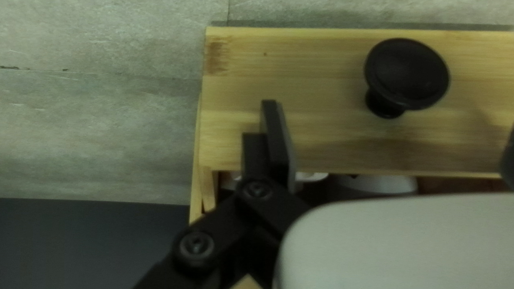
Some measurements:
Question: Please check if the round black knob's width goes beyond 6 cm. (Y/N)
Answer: N

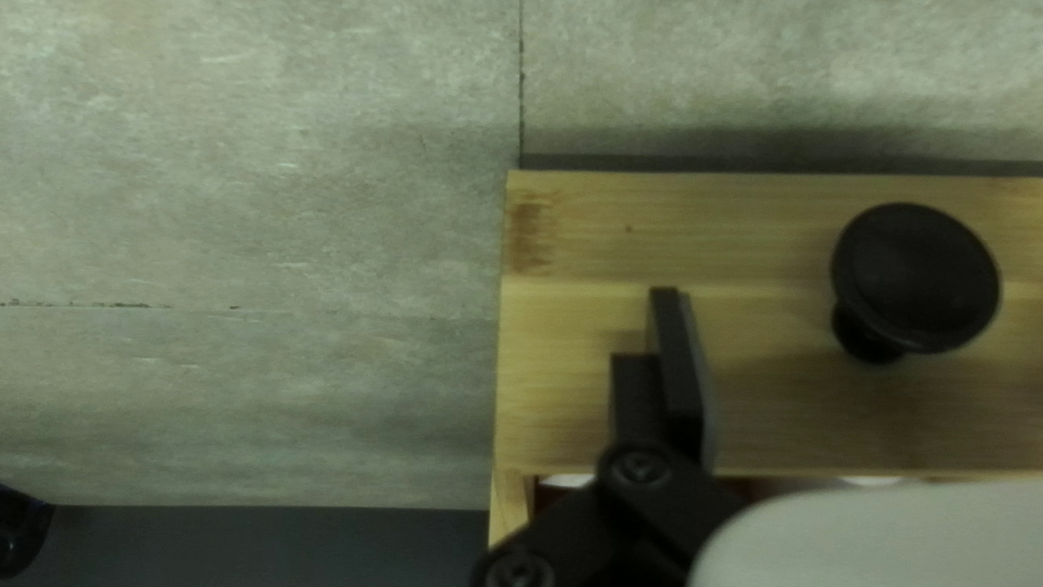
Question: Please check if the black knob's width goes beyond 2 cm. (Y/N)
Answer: Y

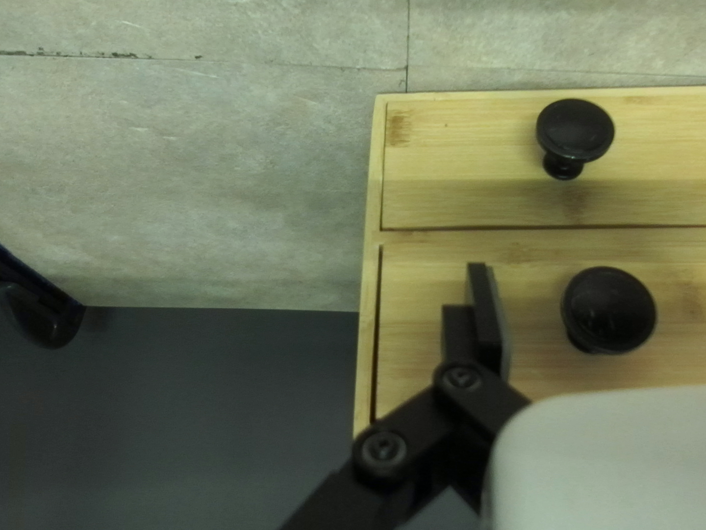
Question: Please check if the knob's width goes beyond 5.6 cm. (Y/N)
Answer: N

